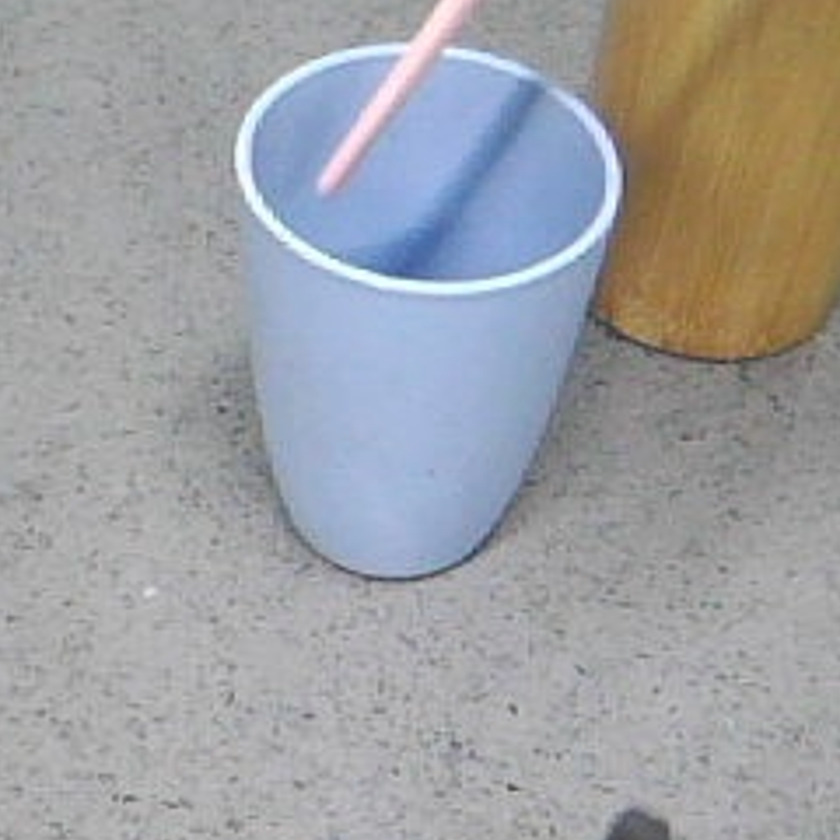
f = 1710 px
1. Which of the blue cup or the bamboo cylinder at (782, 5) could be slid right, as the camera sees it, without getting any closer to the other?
The bamboo cylinder.
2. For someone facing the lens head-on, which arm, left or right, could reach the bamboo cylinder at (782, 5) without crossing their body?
Left.
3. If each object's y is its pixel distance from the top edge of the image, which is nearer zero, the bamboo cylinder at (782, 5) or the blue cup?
The bamboo cylinder.
